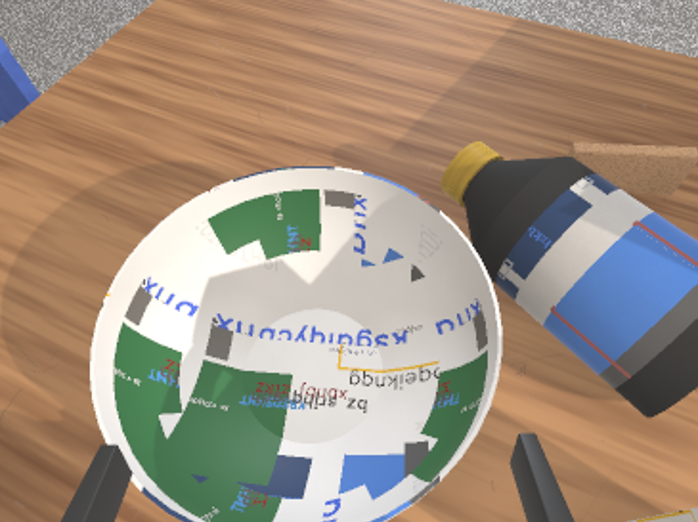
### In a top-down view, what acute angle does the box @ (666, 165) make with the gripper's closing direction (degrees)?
7

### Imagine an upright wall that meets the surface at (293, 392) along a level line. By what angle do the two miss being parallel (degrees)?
90

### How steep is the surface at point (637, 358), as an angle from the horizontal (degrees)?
67

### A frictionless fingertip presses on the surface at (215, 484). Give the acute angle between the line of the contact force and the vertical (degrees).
52

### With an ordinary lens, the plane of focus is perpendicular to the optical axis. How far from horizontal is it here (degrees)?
33

